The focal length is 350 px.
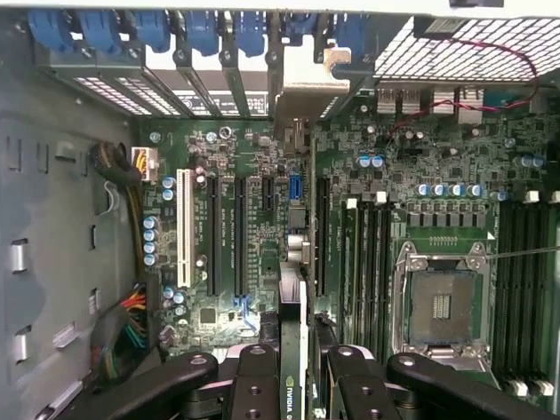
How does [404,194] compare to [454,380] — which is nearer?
[454,380]

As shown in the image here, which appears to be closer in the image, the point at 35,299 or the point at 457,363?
the point at 35,299

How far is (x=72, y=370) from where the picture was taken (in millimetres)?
183

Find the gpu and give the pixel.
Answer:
(300, 291)

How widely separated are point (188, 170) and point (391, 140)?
5.84 inches

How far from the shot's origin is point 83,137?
0.637 ft

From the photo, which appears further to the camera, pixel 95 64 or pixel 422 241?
pixel 422 241

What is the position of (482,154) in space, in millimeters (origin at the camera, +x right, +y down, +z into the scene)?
(156, -43, 268)

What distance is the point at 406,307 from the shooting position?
0.272 metres

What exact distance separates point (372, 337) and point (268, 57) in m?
0.218

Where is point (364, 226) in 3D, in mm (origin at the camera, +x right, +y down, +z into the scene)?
(65, 13, 267)

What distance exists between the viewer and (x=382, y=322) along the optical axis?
269mm

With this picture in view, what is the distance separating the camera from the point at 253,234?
267 mm

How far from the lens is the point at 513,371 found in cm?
27.3

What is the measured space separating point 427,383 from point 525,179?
9.74 inches

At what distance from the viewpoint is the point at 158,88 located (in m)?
0.188

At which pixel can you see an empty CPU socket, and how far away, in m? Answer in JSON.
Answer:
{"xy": [440, 304], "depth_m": 0.272}

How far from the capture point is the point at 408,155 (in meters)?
0.259

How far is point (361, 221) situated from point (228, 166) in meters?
0.108
